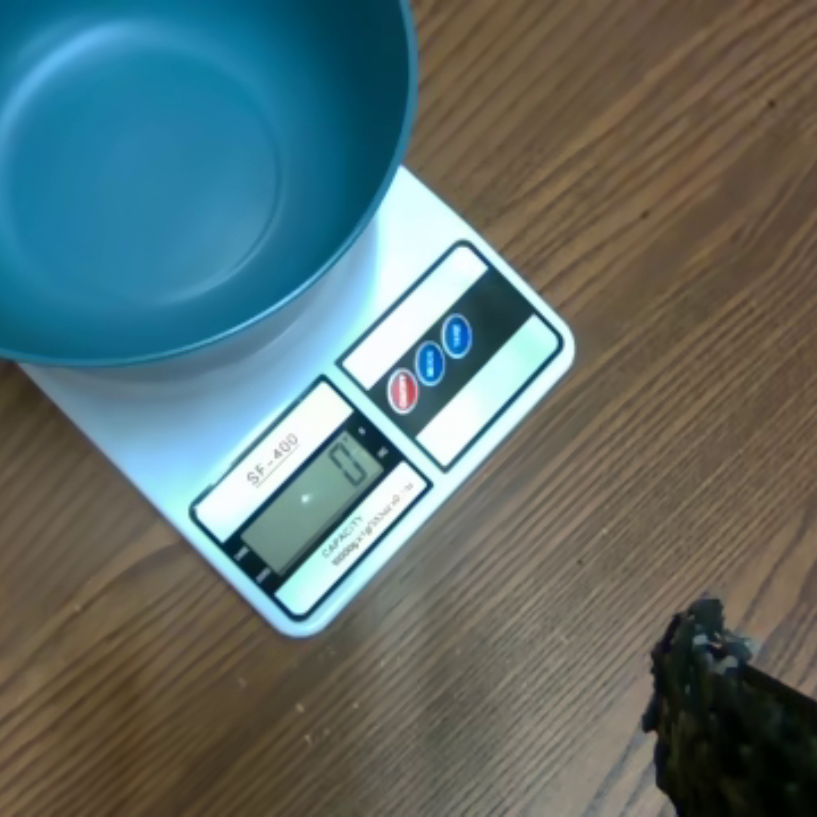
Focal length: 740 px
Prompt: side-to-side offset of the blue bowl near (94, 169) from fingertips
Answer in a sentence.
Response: I'd say 76 mm left.

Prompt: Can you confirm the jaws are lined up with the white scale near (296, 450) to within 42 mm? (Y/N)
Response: N

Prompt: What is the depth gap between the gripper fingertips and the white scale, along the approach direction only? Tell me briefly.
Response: Approx. 154 mm.

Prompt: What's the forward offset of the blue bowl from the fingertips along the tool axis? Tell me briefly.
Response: Roughly 196 mm ahead of the tips.

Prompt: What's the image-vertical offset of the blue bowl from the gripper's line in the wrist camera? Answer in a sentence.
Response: I'd say 35 mm up.

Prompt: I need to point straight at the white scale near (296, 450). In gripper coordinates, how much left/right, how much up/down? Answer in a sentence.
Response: You'd move 5 mm left and 53 mm down.

